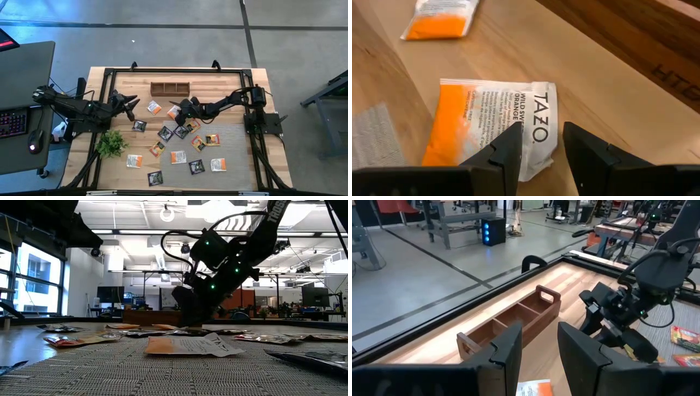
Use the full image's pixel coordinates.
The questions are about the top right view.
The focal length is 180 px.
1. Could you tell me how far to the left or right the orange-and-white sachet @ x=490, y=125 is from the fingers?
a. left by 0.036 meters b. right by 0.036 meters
a. left by 0.036 meters
